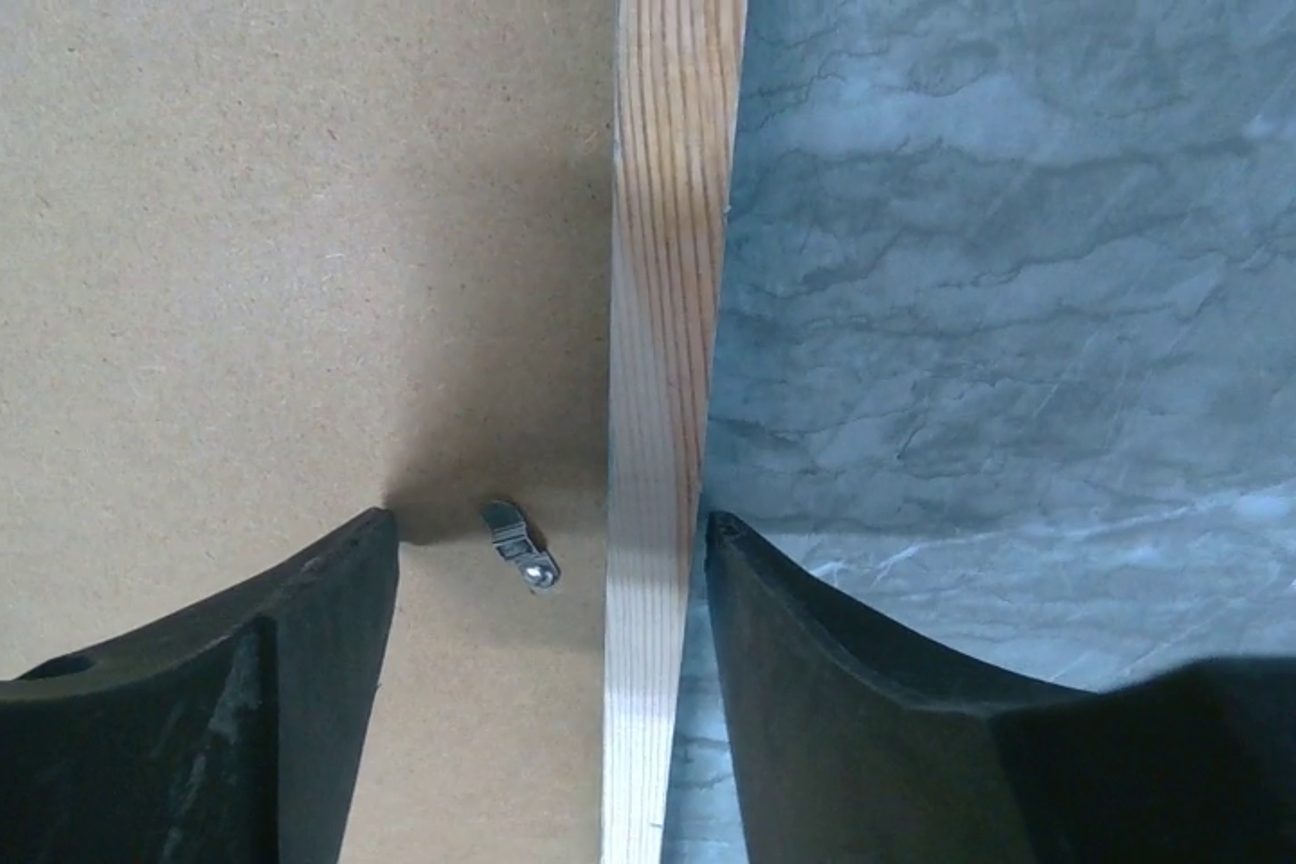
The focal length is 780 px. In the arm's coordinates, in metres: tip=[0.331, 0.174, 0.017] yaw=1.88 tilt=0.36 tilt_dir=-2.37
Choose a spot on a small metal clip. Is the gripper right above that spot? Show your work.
Small metal clip: at (519, 549)
Where the gripper would land: (554, 509)
Gap right in the picture: about -0.007 m
Gap up in the picture: about -0.011 m
Picture right, in the arm's axes = (cos(yaw), sin(yaw)) = (cos(1.88), sin(1.88)) = (-0.304, 0.953)
Picture up, in the arm's axes = (-sin(yaw), cos(yaw)) = (-0.953, -0.304)
Move = gap right * picture right + gap up * picture up = -0.007 * (-0.304, 0.953) + (-0.011) * (-0.953, -0.304) = (0.013, -0.003) m
Goal = tip + move = (0.331, 0.174) + (0.013, -0.003) = (0.344, 0.171) m
Length of the move = sqrt(0.013^2 + (-0.003)^2) = 0.013 m
Lined up (within 0.02 m)? 0.013 < 0.02, so yes
